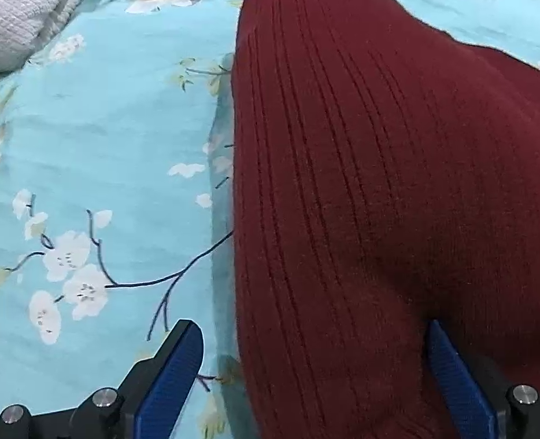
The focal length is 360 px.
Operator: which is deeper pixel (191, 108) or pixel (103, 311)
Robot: pixel (191, 108)
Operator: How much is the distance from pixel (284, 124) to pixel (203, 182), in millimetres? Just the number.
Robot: 73
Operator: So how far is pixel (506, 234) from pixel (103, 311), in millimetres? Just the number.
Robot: 157
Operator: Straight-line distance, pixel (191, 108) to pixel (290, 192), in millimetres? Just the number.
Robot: 128
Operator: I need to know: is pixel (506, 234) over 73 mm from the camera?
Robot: yes
